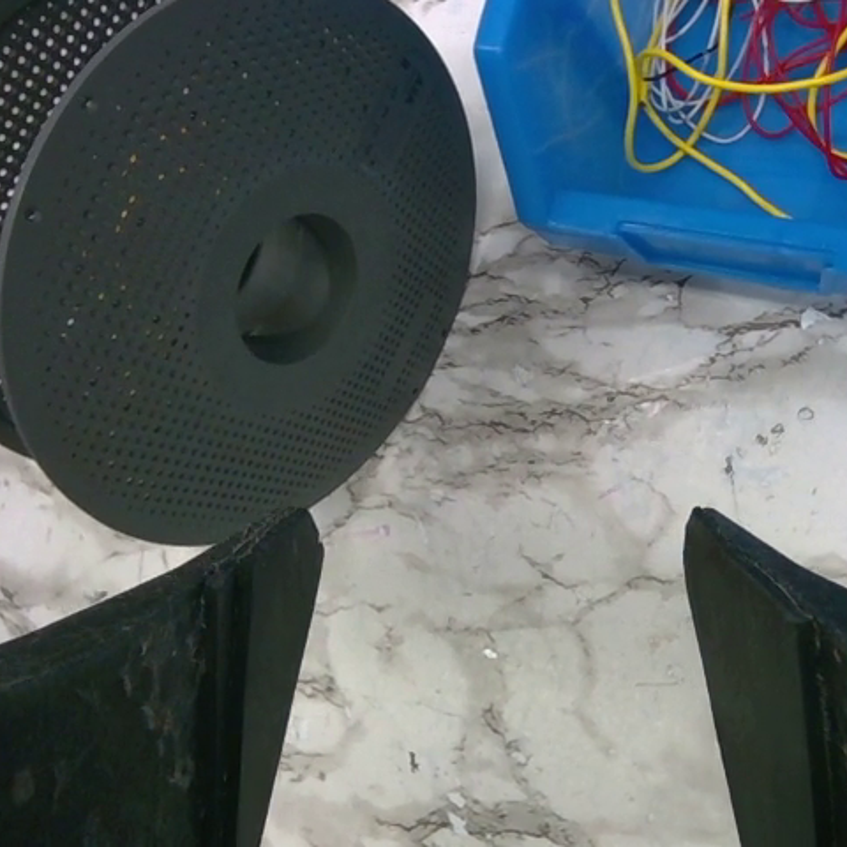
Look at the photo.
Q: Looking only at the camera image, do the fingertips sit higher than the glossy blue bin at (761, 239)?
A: No.
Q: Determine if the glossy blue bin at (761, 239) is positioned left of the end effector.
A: No.
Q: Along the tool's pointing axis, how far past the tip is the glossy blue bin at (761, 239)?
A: Roughly 12.6 cm.
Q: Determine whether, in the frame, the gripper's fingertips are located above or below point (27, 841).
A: Above.
